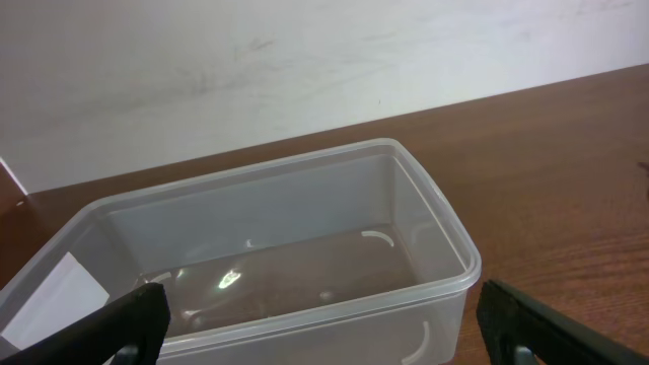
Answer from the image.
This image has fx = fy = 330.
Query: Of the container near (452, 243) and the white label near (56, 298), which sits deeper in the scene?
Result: the white label
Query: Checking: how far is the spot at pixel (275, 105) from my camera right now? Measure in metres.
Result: 0.594 metres
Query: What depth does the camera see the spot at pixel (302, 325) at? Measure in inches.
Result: 6.8 inches
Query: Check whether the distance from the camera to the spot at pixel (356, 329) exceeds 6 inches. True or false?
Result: true
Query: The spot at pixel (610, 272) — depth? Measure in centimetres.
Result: 26.9 centimetres
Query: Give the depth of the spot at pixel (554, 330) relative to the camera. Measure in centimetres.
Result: 6.6 centimetres
